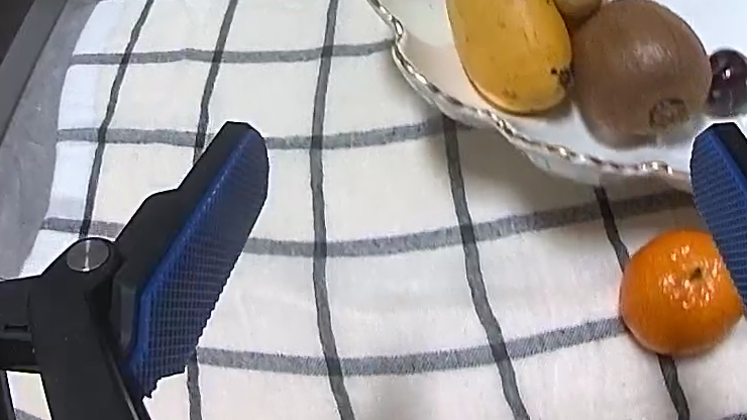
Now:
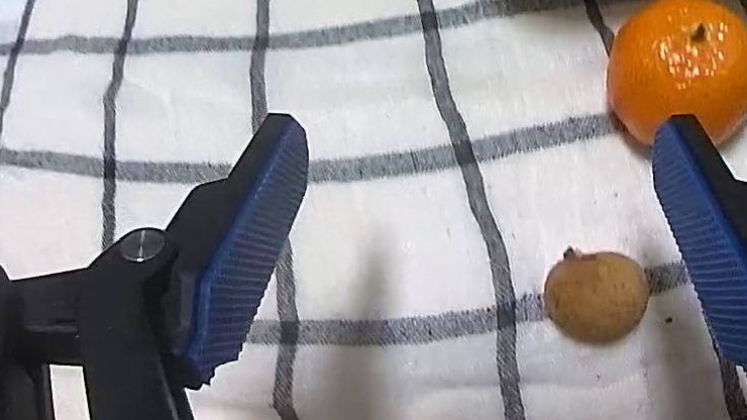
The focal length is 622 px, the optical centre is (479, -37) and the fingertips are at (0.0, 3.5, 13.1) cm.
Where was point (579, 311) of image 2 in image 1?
out of view
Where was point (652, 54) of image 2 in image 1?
[657, 288]
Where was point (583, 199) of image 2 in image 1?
[597, 389]
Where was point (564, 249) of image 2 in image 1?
out of view
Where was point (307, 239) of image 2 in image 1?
[370, 417]
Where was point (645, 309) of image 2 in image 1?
out of view
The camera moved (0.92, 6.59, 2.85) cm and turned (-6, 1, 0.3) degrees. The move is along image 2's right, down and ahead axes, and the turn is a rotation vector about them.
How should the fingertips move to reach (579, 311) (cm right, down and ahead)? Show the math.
In image 1: out of view, so can't triangulate
Depth by eye ≈ 13.5 cm
Right of the camera ≈ 2.5 cm
Down from the camera ≈ 8.6 cm
From the fingertips = (right, down, depth) - fingertips = (2.5, 8.6, 13.5) - (0.0, 3.5, 13.1) = (2.5, 5.1, 0.4) cm
If I closed now, would that point be between the fingertips? no
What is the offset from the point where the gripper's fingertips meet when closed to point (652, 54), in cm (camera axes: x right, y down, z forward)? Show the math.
In image 1: (657, 288)
Lens distortion: too large to triangulate
Depth by eye ≈ 16.9 cm
Right of the camera ≈ 4.9 cm
Down from the camera ≈ 2.5 cm
From the fingertips = (right, down, depth) - fingertips = (4.9, 2.5, 16.9) - (0.0, 3.5, 13.1) = (4.9, -1.0, 3.8) cm
If I closed now, would that point be between the fingertips? no
